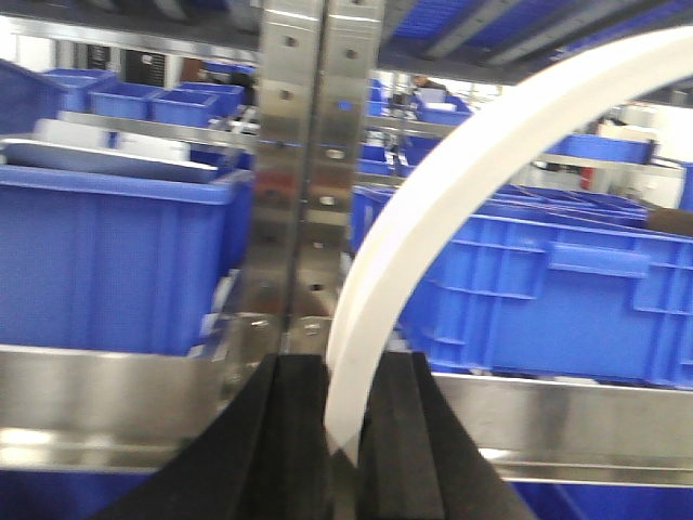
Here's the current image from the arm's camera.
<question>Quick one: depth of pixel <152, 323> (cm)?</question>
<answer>About 47.0 centimetres.</answer>
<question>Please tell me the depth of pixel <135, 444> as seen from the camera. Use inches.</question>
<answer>About 18.1 inches.</answer>
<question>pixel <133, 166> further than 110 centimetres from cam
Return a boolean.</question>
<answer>False</answer>
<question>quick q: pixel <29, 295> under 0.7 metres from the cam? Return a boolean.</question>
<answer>True</answer>
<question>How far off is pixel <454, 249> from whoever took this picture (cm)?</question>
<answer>About 53.4 centimetres.</answer>
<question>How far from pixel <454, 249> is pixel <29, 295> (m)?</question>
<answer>About 0.386 metres.</answer>
